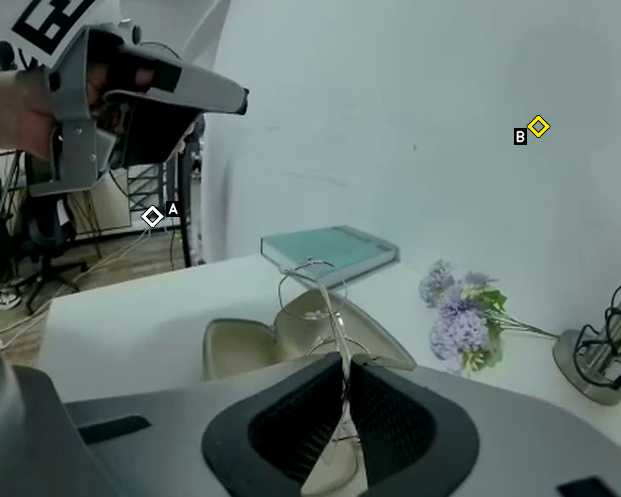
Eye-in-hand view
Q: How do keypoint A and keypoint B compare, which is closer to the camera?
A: Keypoint B sits closer.
